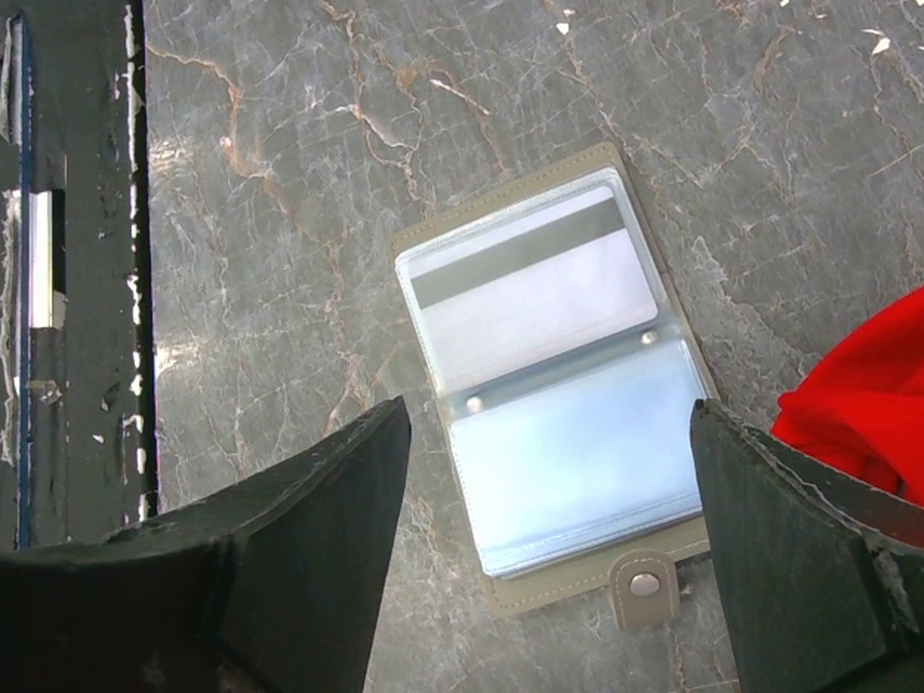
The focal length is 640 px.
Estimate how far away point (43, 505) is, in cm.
28.5
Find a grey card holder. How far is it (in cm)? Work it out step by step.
Pixel: (569, 375)
Opposite edges: (512, 182), (639, 625)
Size in the image = √((639 − 512)² + (625 − 182)²) = 461 px
Real size ≈ 17.2 cm
Depth = focal length × real size / size in the image = 640 × 17.2 / 461 = 23.9 cm
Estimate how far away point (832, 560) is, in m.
0.074
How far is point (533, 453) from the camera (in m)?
0.233
